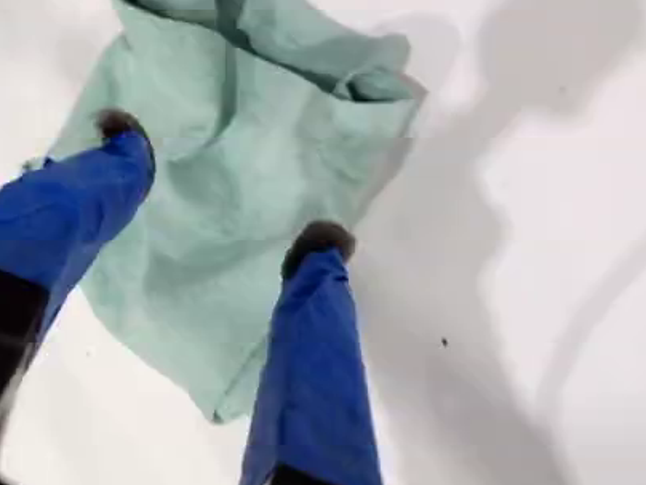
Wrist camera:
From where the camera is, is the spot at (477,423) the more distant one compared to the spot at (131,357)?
no

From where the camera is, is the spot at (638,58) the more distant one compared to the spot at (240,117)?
no

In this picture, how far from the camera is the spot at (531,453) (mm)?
about 316 mm

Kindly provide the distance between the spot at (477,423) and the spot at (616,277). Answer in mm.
about 80 mm

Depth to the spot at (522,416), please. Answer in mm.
about 317 mm

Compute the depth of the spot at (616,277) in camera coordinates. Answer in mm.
about 301 mm

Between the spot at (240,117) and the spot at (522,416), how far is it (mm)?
about 173 mm

